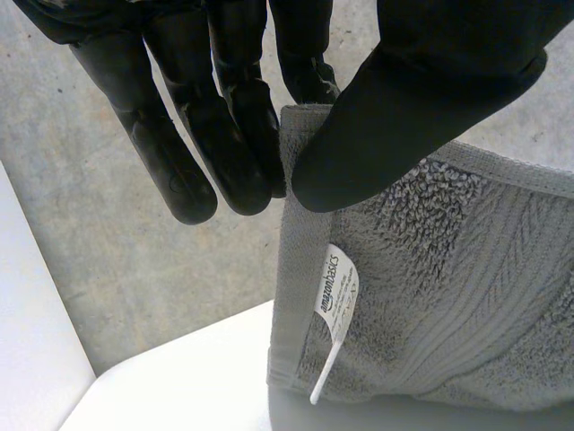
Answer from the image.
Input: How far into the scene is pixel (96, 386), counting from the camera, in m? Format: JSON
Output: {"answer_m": 0.555}
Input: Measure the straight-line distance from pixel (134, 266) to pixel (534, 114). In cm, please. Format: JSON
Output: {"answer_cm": 86.1}
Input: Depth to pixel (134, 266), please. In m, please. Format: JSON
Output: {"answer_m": 0.615}
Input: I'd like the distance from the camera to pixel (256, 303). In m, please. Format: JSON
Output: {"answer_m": 0.656}
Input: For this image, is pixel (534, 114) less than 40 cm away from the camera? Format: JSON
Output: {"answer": false}
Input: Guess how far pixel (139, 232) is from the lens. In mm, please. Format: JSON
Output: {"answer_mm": 613}
